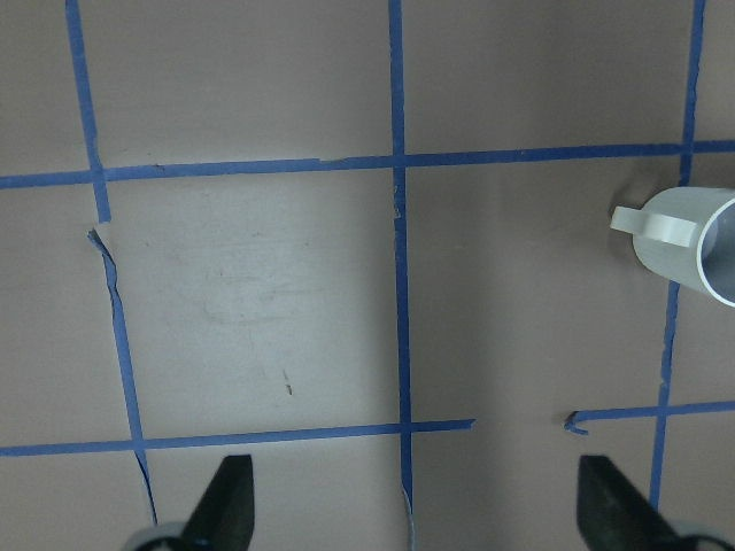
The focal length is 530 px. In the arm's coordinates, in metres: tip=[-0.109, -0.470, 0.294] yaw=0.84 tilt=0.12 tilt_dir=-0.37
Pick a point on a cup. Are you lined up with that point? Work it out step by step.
Cup: pixel (682, 230)
Spot straight below the gripper: (369, 267)
Offset right in the image: about 0.216 m
Offset up in the image: about 0.041 m
Image right, in the arm's axes = (cos(yaw), sin(yaw)) = (cos(0.84), sin(0.84)) = (0.667, 0.745)
Image up, in the arm's axes = (-sin(yaw), cos(yaw)) = (-0.745, 0.667)
Move = offset right * image right + offset up * image up = 0.216 * (0.667, 0.745) + 0.041 * (-0.745, 0.667) = (0.114, 0.188) m
New position = tip + move = (-0.109, -0.470) + (0.114, 0.188) = (0.005, -0.282) m
Distance to move = sqrt(0.114^2 + 0.188^2) = 0.220 m
Lined up (within 0.02 m)? 0.220 >= 0.02, so no
